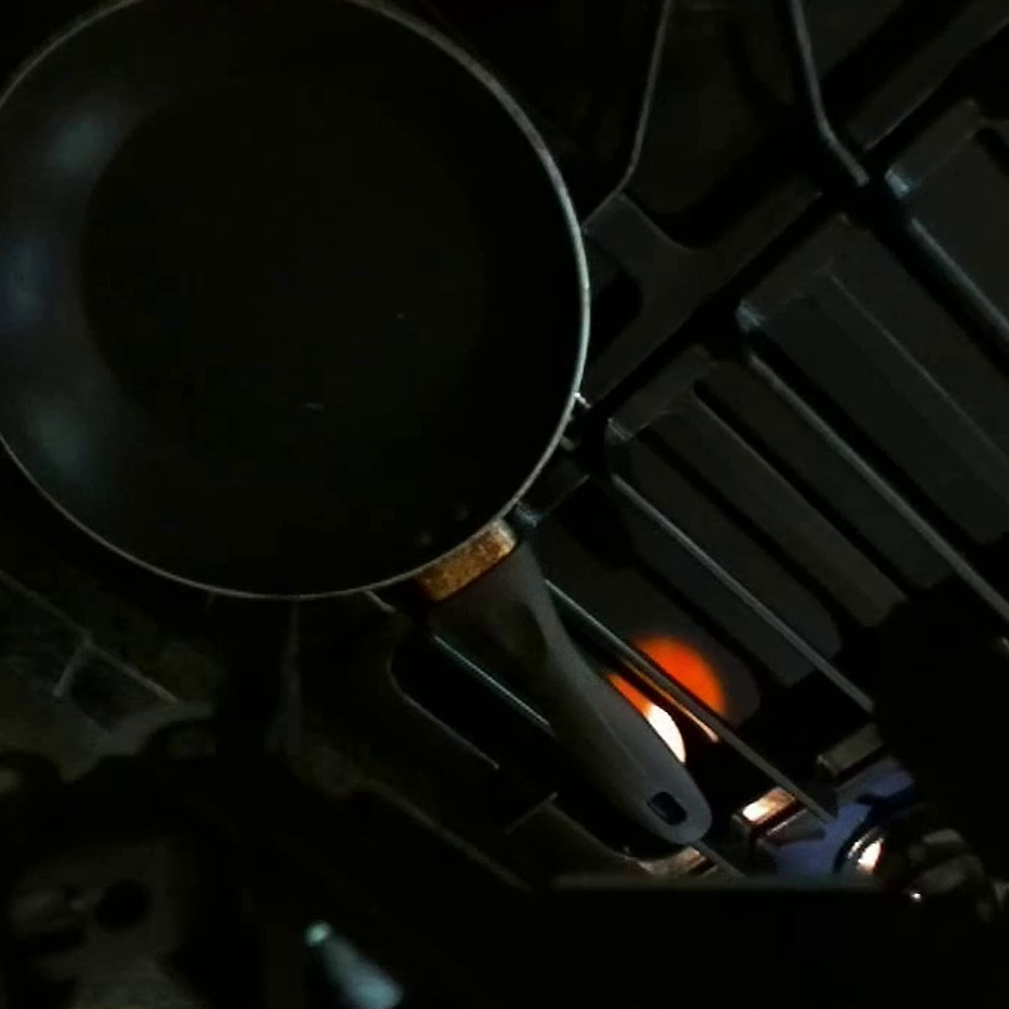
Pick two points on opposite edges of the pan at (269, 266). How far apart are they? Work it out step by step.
Physical size ≈ 19.1 cm
Edge pixels: (281, 597), (531, 126)
Apparent size = sqrt((531 - 281)^2 + (597 - 126)^2) = 533 px
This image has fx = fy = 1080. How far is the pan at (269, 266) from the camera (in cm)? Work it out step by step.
Depth = focal length * physical size / apparent size = 1080 * 19.1 / 533 = 38.7 cm
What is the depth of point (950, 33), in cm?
35.6
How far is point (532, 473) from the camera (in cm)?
38.2
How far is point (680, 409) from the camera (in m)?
0.422
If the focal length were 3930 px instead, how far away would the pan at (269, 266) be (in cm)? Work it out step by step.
Depth = focal length * physical size / apparent size = 3930 * 19.1 / 533 = 140.8 cm
